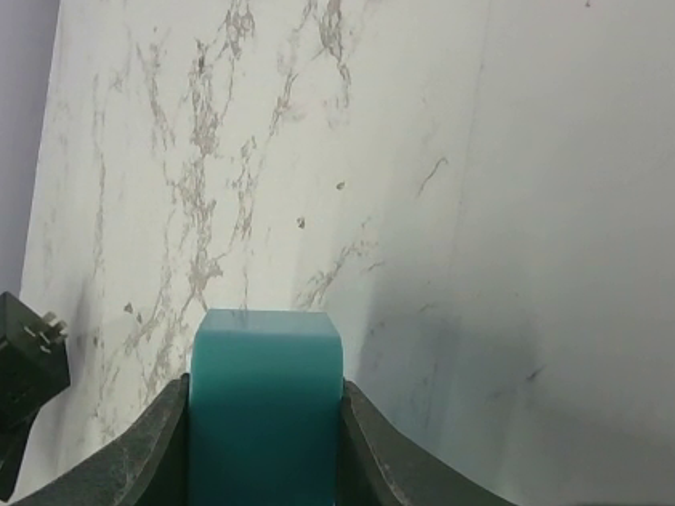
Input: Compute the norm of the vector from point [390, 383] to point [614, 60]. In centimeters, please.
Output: 9.4cm
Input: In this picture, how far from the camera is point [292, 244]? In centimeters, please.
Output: 22.4cm
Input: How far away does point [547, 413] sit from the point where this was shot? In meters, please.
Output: 0.136m
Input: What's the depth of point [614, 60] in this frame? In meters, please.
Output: 0.139m
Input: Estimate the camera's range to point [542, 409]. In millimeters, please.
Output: 137mm
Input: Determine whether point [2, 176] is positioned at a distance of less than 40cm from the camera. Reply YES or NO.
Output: NO
